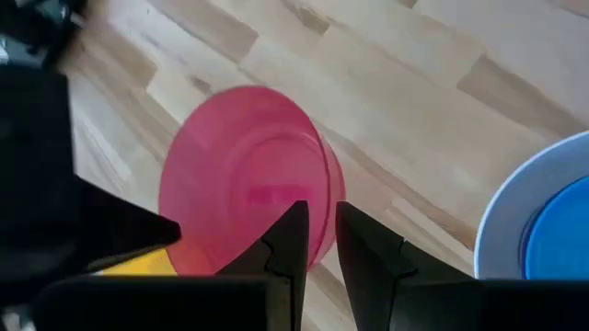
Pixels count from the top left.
- the white bowl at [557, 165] offset from the gripper tips along pointing direction: 6 centimetres
- the white bowl left or right of hand: right
